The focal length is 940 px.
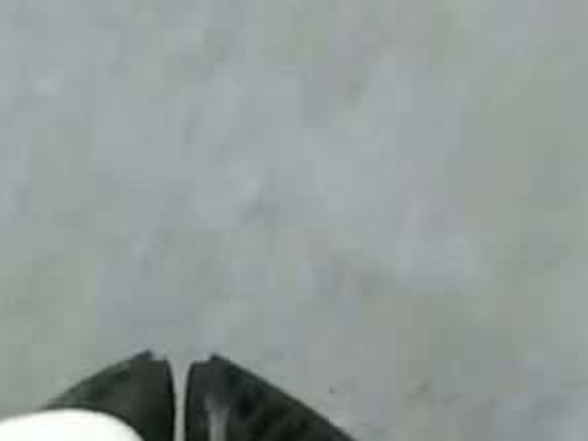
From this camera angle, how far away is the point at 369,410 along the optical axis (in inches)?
13.37

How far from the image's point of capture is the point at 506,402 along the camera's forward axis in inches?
14.24

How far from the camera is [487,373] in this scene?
1.188 ft

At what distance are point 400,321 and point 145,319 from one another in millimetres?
98

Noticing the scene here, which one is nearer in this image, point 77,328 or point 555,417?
point 77,328

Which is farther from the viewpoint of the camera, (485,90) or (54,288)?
(485,90)

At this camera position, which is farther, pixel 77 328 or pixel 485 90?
pixel 485 90

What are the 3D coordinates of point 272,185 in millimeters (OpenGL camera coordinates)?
(-8, 13, -350)

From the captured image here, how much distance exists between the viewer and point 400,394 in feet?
1.135

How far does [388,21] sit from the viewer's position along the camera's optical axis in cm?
38.8

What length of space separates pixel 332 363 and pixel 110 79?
0.130 metres

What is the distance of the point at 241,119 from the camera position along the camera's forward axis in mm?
352

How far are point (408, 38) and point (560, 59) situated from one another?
0.241 feet

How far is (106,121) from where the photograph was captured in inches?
13.08

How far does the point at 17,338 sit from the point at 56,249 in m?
0.033

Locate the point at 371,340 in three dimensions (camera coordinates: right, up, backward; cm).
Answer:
(2.9, -4.4, -34.8)

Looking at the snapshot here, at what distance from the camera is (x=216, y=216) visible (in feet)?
1.109

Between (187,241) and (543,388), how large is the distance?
0.497ft

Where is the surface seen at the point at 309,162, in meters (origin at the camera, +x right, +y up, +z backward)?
(0.006, 0.022, -0.358)

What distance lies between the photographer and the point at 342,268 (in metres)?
0.352

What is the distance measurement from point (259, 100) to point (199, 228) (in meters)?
0.057
